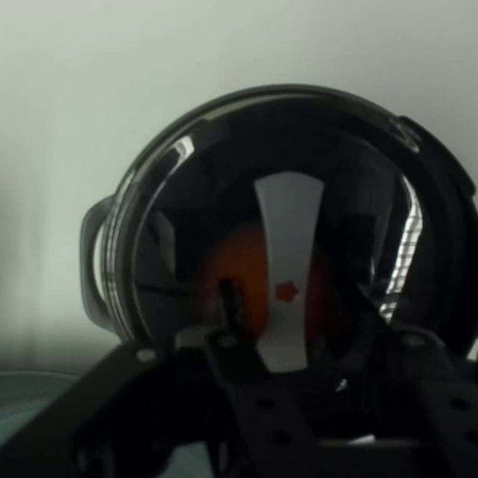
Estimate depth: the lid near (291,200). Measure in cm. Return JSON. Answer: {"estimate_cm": 15.7}
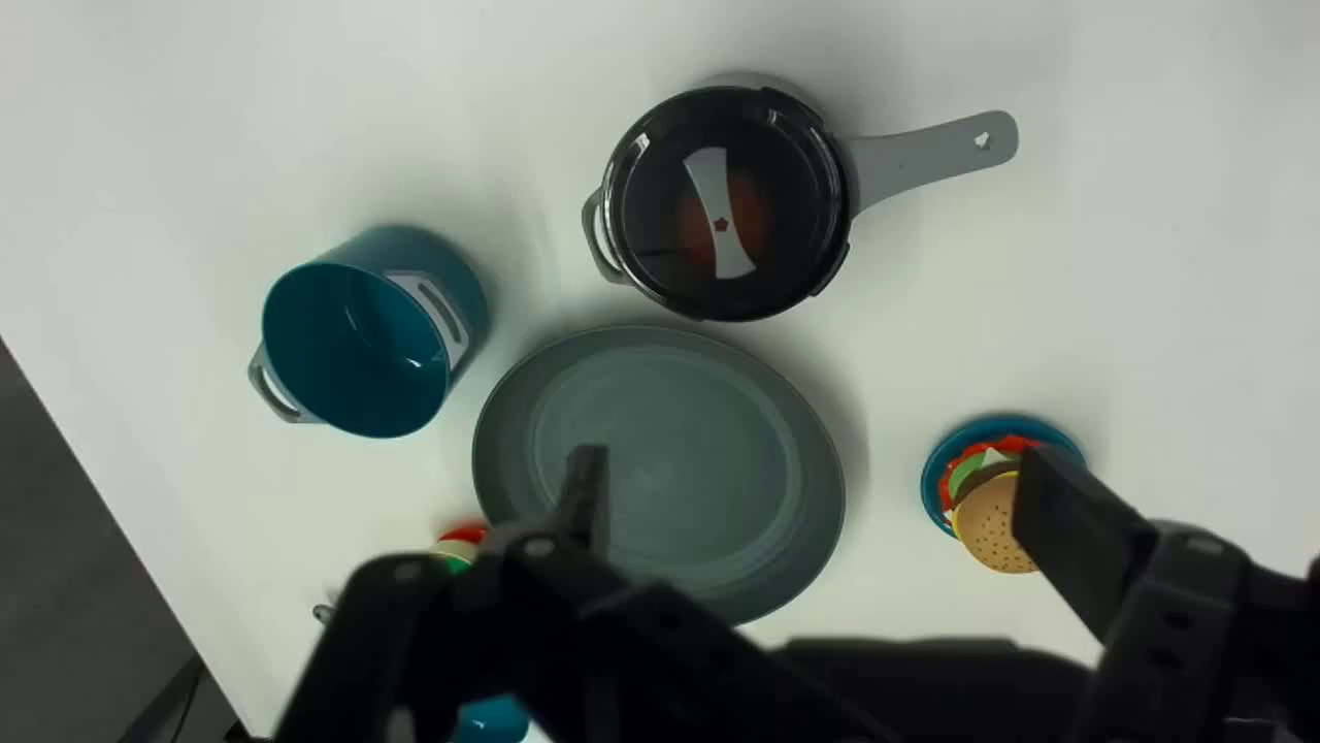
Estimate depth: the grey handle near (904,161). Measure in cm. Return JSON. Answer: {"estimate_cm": 33.8}
